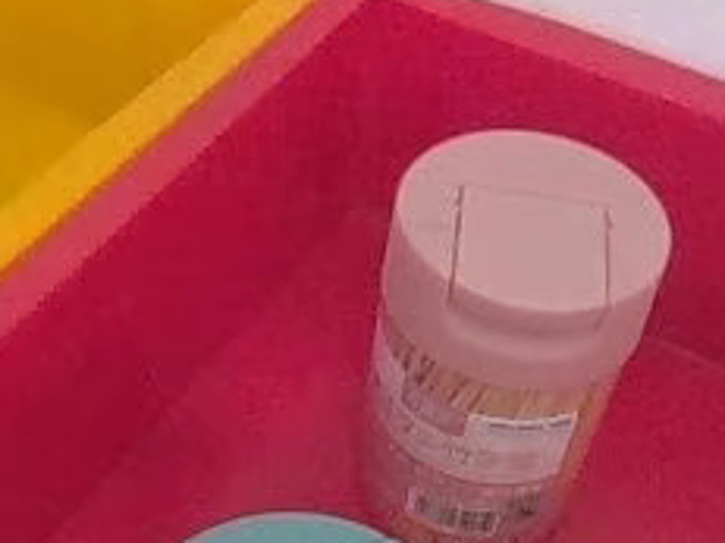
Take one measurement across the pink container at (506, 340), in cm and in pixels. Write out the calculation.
Physical size ~ 4.6 cm
Edges: (378, 300), (614, 386)
Apparent size = sqrt((614 - 378)**2 + (386 - 300)**2) = 251 px
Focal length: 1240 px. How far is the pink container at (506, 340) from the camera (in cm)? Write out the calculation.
Depth = focal length * physical size / apparent size = 1240 * 4.6 / 251 = 22.7 cm
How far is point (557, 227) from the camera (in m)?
0.218
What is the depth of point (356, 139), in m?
0.316
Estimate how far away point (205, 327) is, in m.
0.288
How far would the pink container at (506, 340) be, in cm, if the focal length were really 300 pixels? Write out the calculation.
Depth = focal length * physical size / apparent size = 300 * 4.6 / 251 = 5.5 cm
